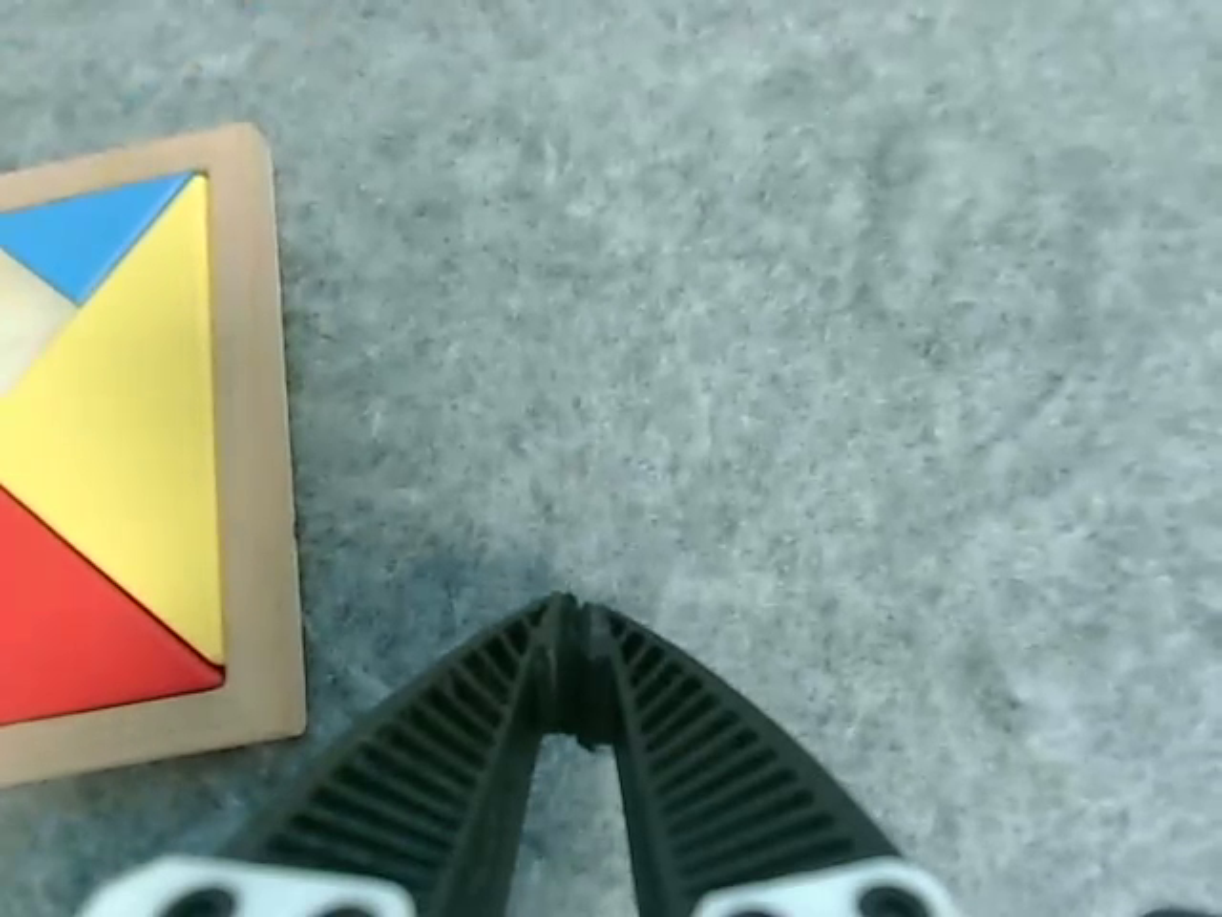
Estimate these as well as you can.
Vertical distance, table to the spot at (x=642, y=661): 3 cm.
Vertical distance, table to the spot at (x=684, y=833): 6 cm.
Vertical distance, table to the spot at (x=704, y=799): 5 cm.
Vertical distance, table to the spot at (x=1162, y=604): 0 cm.
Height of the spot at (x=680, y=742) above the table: 5 cm.
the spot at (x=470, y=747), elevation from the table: 5 cm.
